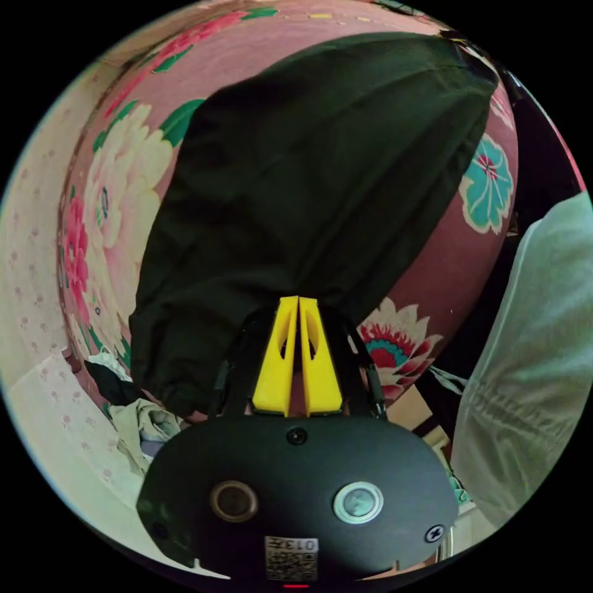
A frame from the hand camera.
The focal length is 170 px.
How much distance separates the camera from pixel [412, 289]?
Maybe 18.1 cm.

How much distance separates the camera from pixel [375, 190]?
Maybe 15.5 cm.

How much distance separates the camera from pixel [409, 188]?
Maybe 14.7 cm.

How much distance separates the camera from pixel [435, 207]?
Maybe 14.8 cm.

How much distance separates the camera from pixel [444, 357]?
Maybe 20.9 cm.

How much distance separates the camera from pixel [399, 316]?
Maybe 19.3 cm.

